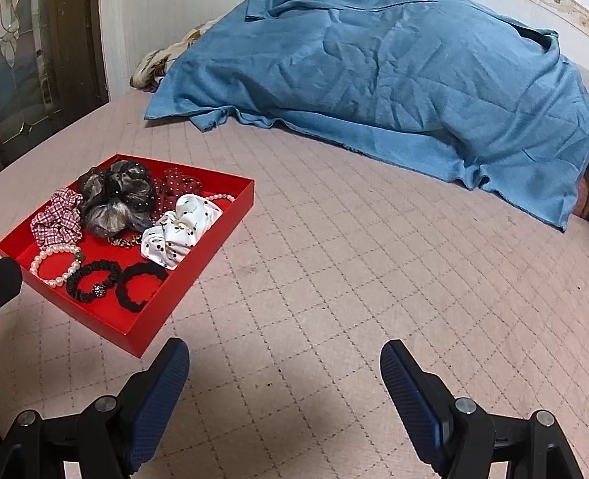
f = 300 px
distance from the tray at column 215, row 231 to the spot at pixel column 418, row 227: 25.2cm
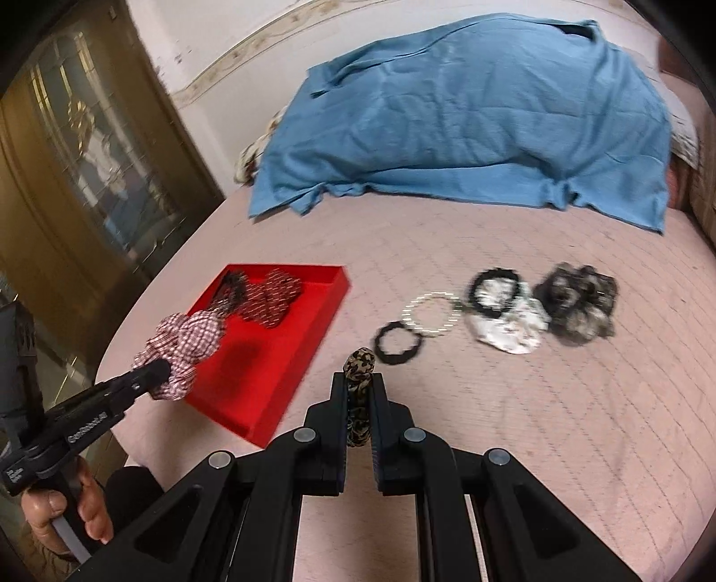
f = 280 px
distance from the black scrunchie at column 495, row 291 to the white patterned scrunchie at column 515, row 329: 4.8cm
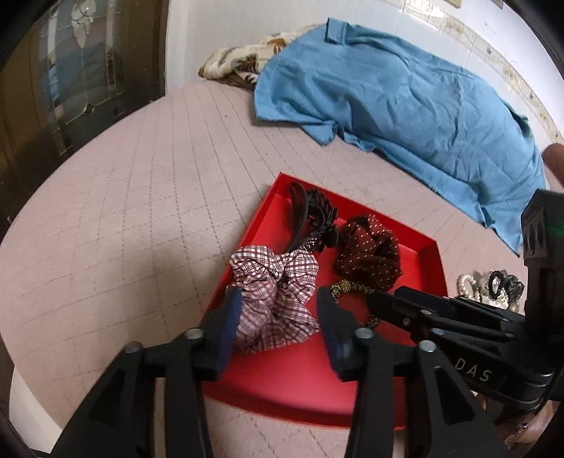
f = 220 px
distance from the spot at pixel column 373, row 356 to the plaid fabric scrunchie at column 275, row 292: 10.3cm
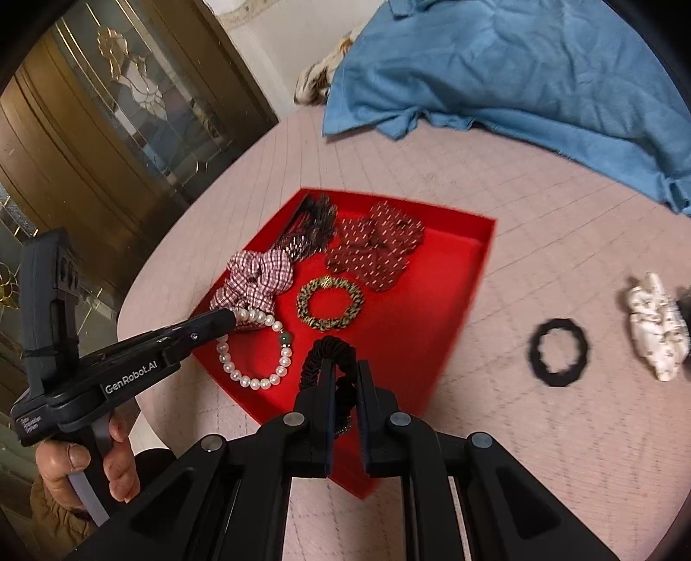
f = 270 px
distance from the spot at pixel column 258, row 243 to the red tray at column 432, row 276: 19.3cm
